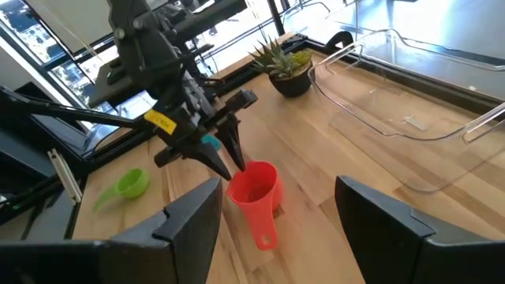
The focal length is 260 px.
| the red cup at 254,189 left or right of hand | Left. |
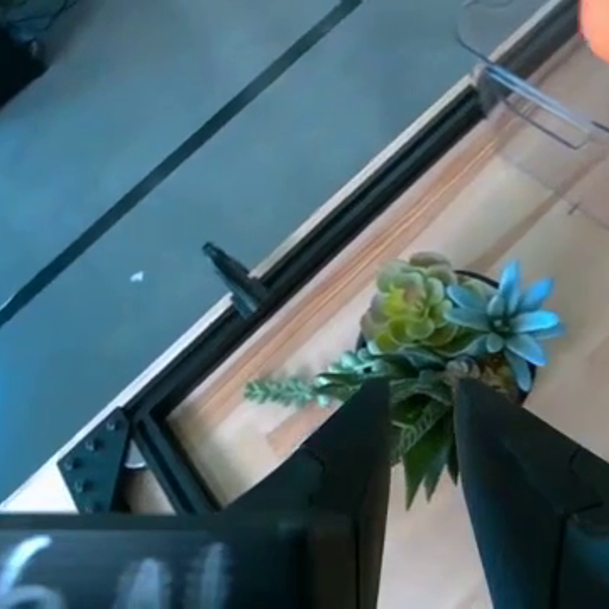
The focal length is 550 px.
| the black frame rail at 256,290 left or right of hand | Left. |
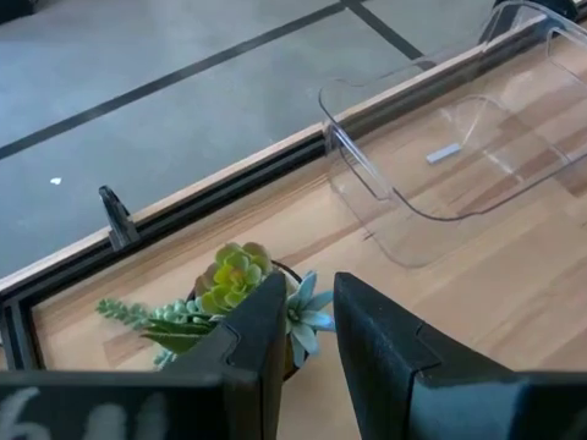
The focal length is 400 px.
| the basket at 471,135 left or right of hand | Right. |
